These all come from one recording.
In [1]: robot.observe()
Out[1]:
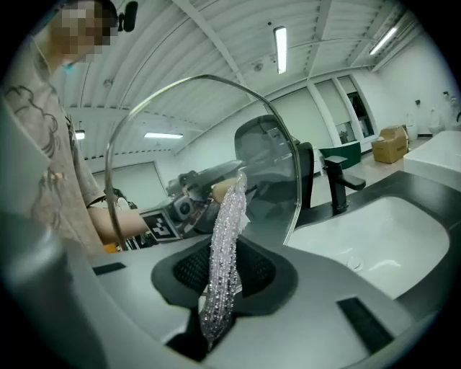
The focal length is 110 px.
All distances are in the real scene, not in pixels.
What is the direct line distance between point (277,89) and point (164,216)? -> 3940 millimeters
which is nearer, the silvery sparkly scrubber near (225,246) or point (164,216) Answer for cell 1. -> the silvery sparkly scrubber near (225,246)
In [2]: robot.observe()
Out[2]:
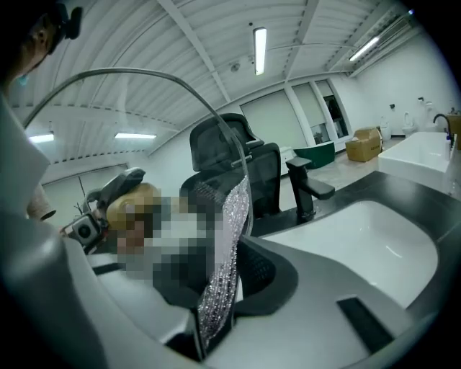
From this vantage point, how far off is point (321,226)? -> 243 millimeters
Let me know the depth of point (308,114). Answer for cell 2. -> 2710 millimeters
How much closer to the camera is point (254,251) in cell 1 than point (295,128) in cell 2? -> 2816 millimeters
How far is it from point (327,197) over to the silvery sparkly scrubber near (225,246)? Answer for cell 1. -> 1989 millimeters
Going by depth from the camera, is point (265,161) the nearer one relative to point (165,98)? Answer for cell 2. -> yes
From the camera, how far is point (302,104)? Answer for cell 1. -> 2489 millimeters
